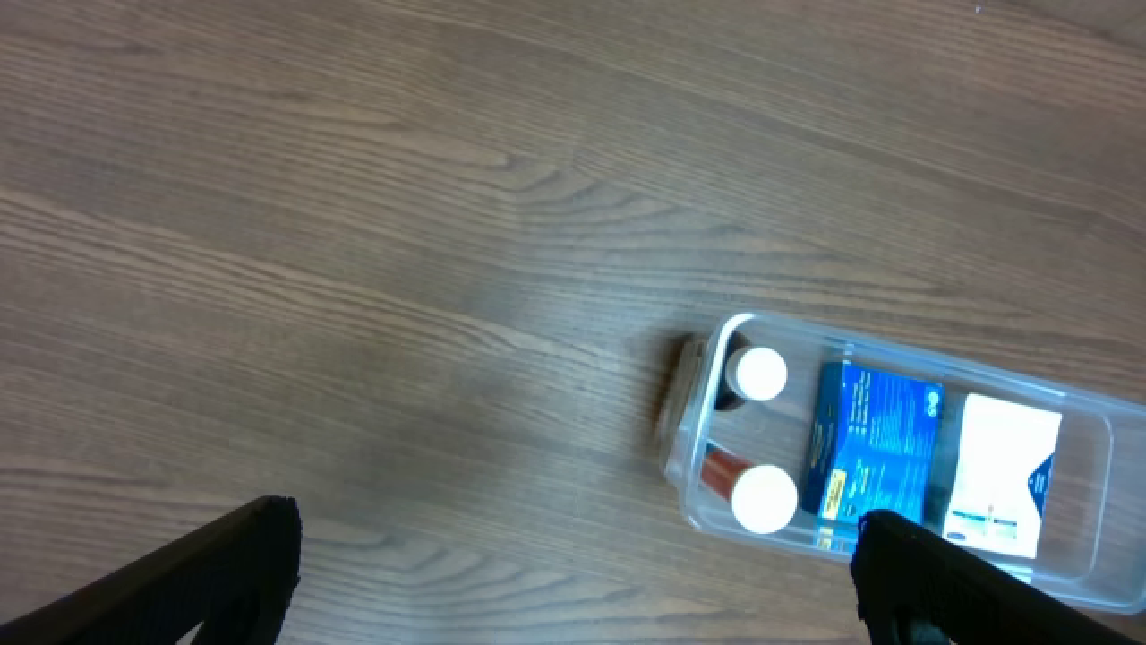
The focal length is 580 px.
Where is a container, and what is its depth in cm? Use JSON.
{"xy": [1087, 565], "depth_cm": 46.9}
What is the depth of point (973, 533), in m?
0.405
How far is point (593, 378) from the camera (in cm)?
42.4
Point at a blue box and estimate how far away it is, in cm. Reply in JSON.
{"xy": [878, 405], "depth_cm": 41.4}
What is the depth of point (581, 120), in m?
0.433
